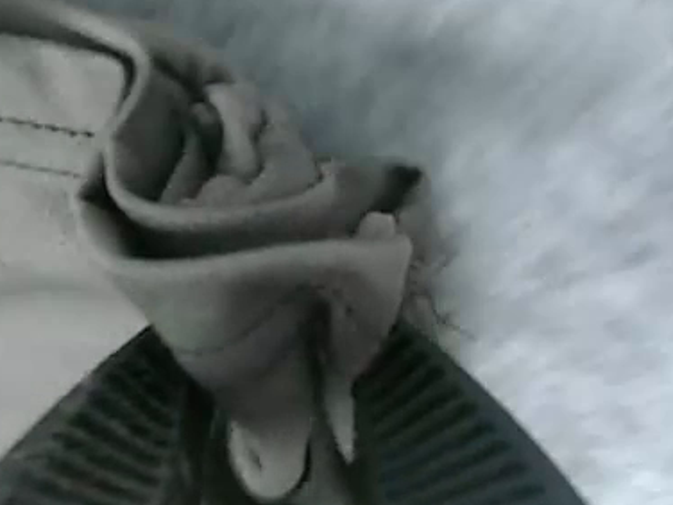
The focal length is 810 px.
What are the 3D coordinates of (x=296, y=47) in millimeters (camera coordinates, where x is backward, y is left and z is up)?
(-134, 7, 34)

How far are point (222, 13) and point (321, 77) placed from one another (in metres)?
0.02

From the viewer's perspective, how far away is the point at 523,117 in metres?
0.13

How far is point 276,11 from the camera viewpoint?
132 millimetres

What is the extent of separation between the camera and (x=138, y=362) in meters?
0.11

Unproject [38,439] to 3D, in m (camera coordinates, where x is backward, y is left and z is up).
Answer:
(-0.095, 0.034, -0.021)

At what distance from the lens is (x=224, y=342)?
0.11 meters

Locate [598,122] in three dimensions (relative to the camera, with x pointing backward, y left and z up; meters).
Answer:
(-0.128, -0.042, 0.021)

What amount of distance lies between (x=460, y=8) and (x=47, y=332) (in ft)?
0.31

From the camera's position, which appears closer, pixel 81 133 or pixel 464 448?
pixel 464 448

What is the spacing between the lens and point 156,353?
4.45 inches

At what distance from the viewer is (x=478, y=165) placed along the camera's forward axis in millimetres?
136

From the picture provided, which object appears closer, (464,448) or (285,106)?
(464,448)

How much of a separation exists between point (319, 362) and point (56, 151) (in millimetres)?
58

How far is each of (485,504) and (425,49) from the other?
0.07m

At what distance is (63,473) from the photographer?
0.09m

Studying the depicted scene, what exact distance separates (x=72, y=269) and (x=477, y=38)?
0.08m

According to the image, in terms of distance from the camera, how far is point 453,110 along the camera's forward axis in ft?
0.44

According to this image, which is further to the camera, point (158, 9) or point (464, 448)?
point (158, 9)

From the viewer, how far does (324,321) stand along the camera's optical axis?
0.12 meters
